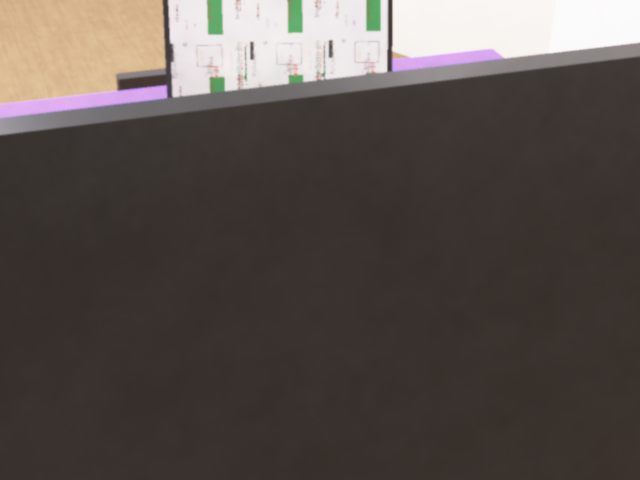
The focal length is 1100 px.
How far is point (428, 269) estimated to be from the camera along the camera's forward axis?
2.264 ft

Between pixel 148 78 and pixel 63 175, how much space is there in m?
2.738

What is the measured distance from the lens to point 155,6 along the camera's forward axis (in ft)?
15.140

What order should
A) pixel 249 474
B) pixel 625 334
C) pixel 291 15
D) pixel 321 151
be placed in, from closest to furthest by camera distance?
pixel 321 151
pixel 249 474
pixel 625 334
pixel 291 15

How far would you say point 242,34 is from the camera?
1.707m

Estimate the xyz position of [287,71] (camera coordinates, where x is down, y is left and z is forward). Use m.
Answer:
(-0.266, 0.051, 1.734)

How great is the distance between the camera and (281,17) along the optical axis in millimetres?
1710

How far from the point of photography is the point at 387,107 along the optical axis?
617mm

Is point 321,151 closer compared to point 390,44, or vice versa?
point 321,151

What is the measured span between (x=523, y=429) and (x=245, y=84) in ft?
3.403

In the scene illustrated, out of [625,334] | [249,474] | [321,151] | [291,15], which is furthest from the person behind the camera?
[291,15]

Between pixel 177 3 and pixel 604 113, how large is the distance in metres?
1.115

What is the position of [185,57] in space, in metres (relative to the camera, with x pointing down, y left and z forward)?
(-0.283, 0.208, 1.703)

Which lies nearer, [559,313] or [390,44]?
[559,313]

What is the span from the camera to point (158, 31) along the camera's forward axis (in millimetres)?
4376

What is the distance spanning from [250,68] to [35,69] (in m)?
2.500

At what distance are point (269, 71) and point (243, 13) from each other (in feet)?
0.322

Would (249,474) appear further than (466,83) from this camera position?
Yes

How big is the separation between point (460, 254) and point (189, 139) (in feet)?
0.663

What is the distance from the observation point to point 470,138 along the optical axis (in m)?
0.649

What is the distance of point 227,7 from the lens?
169.3 centimetres

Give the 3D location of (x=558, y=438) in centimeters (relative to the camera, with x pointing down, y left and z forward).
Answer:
(14.8, -17.8, 82.2)

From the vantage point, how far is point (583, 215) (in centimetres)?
71.4
